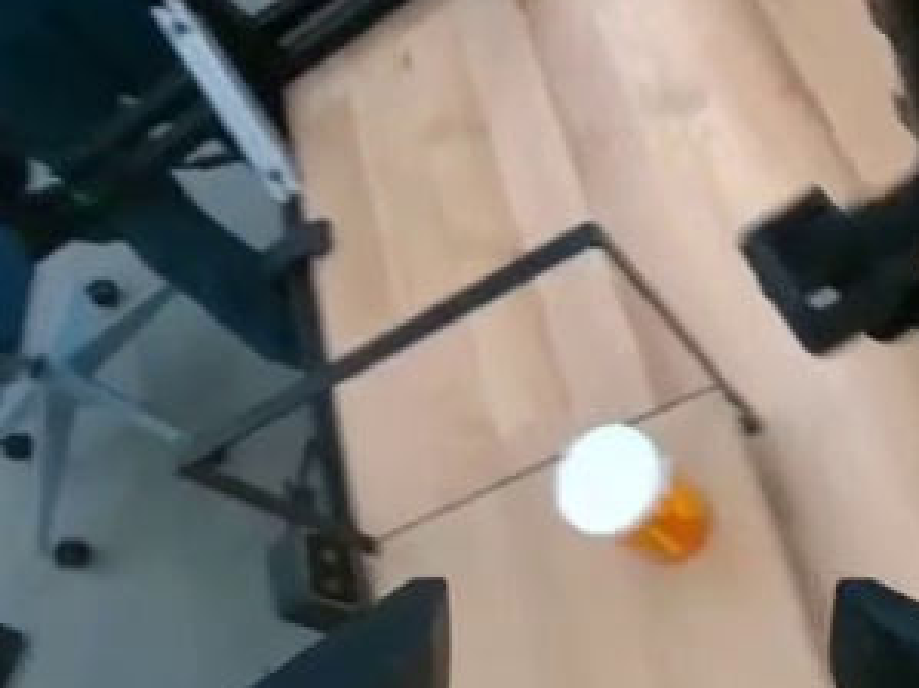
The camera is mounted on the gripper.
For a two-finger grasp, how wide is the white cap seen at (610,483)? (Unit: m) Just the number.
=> 0.045
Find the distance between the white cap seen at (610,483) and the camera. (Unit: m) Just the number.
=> 0.386
